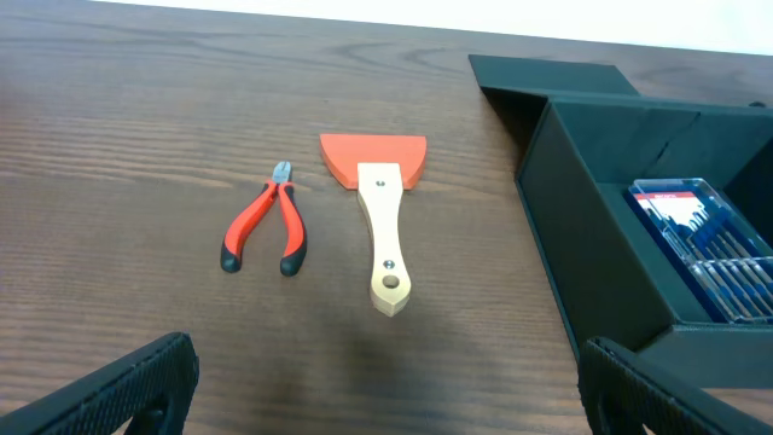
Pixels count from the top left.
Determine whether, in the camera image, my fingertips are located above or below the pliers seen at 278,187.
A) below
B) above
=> A
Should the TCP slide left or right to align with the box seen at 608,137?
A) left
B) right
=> B
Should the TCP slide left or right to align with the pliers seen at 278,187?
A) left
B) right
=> A
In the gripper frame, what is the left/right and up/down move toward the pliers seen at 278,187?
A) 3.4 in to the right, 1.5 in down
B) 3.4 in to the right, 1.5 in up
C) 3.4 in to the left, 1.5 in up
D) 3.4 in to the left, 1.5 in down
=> D
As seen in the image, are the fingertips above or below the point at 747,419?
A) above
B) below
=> A
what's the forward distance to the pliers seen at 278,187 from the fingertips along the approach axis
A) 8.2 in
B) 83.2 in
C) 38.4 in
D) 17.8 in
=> A
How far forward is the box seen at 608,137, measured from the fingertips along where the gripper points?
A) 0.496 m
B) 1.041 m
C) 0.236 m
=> C
